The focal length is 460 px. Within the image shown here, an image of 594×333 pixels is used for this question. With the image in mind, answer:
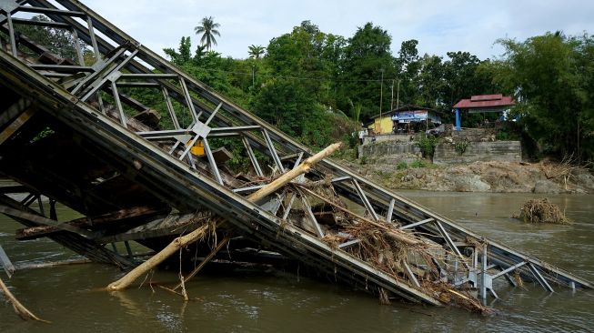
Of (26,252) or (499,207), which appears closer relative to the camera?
(26,252)

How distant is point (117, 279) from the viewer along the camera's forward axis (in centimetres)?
808

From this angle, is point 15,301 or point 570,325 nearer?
point 15,301

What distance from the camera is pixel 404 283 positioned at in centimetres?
693

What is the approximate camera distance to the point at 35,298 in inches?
268

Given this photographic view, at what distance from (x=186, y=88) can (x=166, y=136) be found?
3.73 feet

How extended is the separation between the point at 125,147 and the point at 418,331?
4.53 metres

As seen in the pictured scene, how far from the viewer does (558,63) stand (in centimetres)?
3809

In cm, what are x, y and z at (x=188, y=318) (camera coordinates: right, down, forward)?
(-144, 203, 613)

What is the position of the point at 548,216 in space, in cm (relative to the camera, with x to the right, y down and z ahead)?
(983, 197, 1795)

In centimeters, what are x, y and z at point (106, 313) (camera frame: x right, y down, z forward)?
(-256, 198, 619)

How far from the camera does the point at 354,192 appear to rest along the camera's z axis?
8.16 metres

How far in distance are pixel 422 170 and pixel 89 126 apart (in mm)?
36861

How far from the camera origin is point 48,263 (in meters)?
8.84

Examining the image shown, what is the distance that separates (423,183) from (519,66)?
14.2m

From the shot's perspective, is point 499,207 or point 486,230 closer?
point 486,230

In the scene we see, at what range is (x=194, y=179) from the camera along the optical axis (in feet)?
20.7

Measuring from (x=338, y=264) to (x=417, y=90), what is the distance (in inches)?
2579

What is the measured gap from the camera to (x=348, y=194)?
834 centimetres

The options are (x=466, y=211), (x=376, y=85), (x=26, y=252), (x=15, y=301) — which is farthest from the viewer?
(x=376, y=85)

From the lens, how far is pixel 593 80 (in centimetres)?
3728

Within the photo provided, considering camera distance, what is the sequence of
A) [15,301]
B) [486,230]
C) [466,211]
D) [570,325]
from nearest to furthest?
[15,301], [570,325], [486,230], [466,211]

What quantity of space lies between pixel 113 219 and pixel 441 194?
1162 inches
